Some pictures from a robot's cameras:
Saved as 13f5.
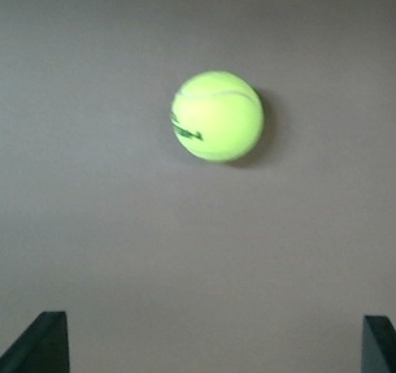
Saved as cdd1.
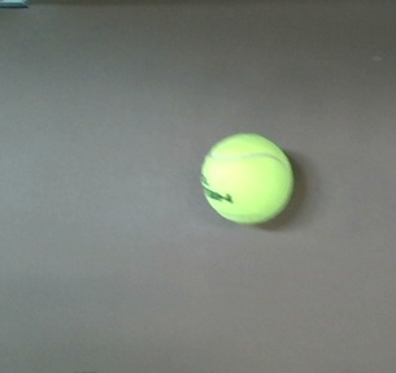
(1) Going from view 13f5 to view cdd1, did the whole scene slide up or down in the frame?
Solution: down
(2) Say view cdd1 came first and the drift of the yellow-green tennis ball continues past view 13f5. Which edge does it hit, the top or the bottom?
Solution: the top
